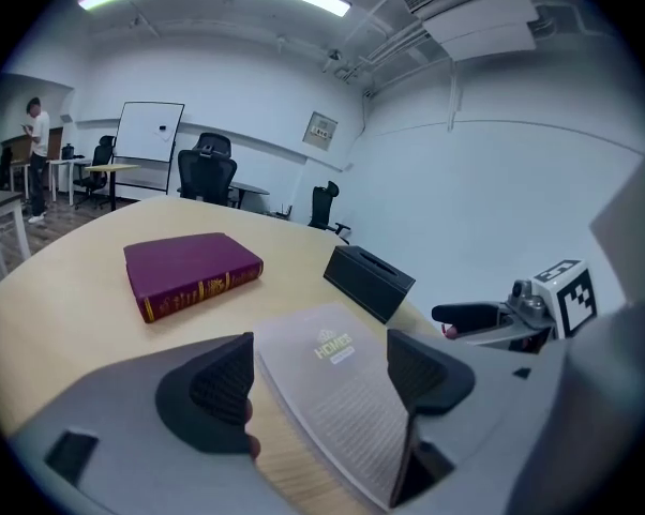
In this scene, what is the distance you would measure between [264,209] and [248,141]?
115.3 cm

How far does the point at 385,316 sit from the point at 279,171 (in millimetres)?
2782

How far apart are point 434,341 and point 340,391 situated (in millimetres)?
127

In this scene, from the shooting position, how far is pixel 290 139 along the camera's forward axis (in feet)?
7.19

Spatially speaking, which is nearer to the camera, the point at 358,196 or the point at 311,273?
the point at 311,273

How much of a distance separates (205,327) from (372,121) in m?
3.20

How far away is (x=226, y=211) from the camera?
0.67m

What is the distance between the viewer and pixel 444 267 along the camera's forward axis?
111.1 centimetres

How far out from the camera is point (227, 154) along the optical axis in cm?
111.0

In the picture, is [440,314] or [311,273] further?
[311,273]

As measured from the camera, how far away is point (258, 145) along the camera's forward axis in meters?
2.15

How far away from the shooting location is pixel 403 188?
156.2 cm

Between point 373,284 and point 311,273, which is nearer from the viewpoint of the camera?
point 373,284

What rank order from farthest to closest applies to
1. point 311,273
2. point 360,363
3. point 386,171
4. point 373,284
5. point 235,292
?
point 386,171, point 311,273, point 373,284, point 235,292, point 360,363

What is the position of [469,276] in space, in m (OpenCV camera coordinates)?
(1.054, 0.143, 0.916)

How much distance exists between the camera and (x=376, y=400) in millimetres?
136

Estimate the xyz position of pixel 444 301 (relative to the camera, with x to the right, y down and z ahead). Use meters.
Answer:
(0.944, 0.346, 1.062)

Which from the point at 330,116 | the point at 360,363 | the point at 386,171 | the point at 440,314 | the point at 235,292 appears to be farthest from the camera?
the point at 330,116

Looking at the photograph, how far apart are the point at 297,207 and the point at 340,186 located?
2.804ft

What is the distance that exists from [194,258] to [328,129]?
2.96 metres

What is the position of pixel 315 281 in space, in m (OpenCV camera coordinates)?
(-0.018, 0.060, 0.404)

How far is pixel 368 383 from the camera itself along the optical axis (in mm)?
155

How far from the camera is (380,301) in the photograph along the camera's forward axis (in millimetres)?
335
